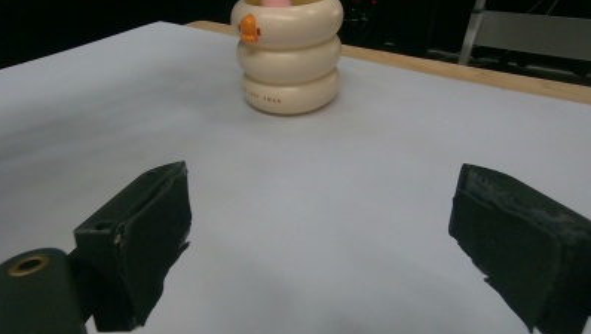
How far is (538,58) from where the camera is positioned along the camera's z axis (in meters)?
1.721

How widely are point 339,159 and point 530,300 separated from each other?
19.6 centimetres

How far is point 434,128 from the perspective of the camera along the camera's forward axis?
0.291 m

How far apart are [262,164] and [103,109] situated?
0.213m

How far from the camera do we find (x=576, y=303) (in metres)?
0.063

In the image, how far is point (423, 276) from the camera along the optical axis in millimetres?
178

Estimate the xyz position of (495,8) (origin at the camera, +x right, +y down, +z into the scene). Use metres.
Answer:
(0.892, -0.710, 1.444)

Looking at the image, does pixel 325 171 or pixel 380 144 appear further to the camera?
pixel 380 144

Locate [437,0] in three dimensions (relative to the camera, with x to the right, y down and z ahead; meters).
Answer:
(0.642, -0.754, 1.458)

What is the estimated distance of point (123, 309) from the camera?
6.4 cm

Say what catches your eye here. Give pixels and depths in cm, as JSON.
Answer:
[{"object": "holder", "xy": [288, 52], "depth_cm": 27.8}]

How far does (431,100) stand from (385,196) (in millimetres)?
158

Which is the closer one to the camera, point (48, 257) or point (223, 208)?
point (48, 257)

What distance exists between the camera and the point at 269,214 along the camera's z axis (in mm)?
218

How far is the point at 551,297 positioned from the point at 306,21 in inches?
9.87

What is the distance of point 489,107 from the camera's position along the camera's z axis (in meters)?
0.316

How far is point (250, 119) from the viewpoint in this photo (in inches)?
12.49

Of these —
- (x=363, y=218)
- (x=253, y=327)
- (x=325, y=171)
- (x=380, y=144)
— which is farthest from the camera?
(x=380, y=144)
